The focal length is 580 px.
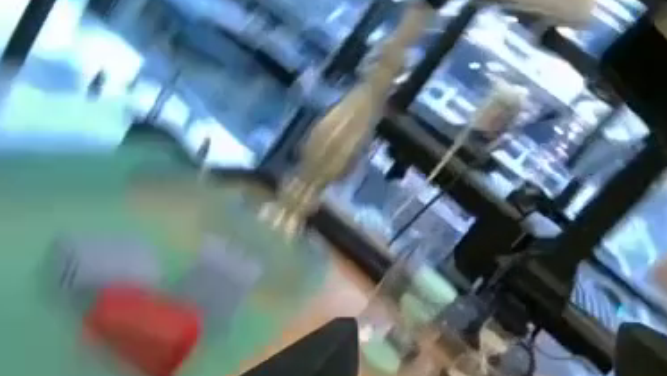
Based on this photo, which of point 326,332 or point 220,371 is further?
point 220,371

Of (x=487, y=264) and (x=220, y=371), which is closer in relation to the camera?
(x=220, y=371)

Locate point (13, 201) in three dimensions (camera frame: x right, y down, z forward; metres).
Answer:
(-0.212, 0.011, 0.429)

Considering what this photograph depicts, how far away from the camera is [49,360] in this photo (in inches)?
12.92

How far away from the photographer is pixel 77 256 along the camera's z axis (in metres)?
0.38

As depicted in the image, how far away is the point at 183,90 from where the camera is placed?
3.52 meters

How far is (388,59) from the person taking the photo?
21.31 inches

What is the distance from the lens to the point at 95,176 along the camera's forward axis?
20.87 inches

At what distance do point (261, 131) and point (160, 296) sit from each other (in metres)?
3.21

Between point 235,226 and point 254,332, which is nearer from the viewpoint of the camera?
point 254,332

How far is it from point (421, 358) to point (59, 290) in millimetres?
320

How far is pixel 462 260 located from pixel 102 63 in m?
2.68

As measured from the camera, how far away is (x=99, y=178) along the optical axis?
0.53 metres

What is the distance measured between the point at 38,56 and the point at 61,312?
9.562 ft

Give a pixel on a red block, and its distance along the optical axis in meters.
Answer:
[140, 326], 0.336 meters

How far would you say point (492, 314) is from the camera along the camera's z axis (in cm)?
65.1

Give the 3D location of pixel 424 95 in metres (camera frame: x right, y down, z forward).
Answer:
(0.213, -0.211, 1.339)

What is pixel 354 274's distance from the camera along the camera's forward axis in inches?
28.69
